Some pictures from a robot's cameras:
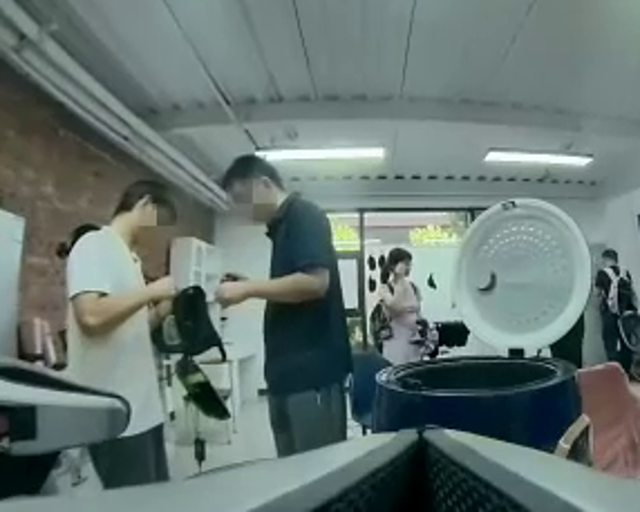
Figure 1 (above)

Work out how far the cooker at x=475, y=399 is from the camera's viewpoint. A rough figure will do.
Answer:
0.3m
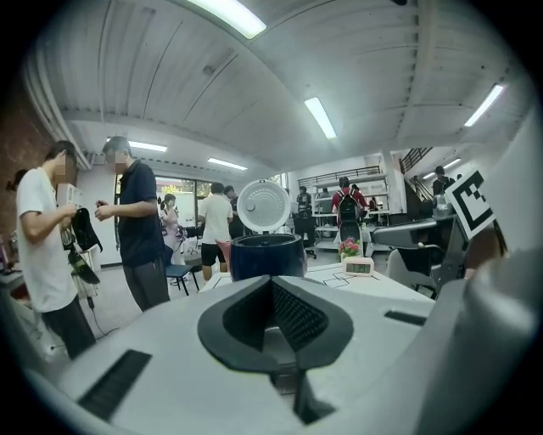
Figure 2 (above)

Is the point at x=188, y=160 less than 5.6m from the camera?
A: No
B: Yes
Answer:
B
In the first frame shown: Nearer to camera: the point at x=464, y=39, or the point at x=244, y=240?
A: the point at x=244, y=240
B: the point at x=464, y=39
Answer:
B
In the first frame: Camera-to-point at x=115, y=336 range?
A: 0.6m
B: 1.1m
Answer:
B
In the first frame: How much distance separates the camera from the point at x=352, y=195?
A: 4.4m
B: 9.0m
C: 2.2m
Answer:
A
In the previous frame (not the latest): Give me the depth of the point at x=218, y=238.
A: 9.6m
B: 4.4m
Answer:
B
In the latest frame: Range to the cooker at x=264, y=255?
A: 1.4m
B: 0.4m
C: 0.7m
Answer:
B
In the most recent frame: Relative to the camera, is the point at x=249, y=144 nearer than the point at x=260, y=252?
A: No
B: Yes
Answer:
A
